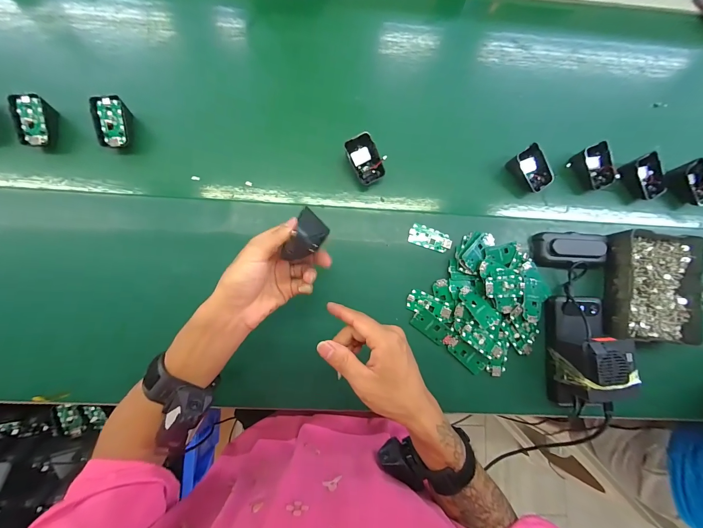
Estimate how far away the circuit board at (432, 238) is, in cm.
46.4
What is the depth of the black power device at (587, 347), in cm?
41.4
